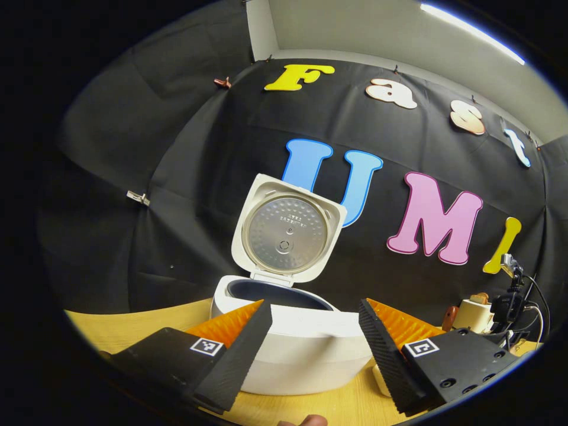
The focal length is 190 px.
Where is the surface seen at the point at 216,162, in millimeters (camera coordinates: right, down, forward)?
(-271, -223, 693)

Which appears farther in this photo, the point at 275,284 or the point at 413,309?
the point at 413,309

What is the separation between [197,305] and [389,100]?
1085 mm

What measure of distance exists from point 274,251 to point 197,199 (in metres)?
0.445

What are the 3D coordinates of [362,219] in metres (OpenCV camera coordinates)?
(0.241, 0.021, 0.543)

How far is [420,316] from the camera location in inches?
18.69

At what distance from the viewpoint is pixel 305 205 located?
43.6cm

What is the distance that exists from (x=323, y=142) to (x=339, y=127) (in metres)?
0.095

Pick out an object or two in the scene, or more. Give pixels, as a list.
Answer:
- rice cooker (293, 344)

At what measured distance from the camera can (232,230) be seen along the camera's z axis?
2.166 ft

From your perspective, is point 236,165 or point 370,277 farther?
point 236,165

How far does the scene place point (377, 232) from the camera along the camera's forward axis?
529mm

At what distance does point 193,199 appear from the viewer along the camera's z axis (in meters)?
0.695

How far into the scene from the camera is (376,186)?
1.751 ft

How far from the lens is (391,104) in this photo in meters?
0.561

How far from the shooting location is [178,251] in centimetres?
64.9

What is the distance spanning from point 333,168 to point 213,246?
1.759ft
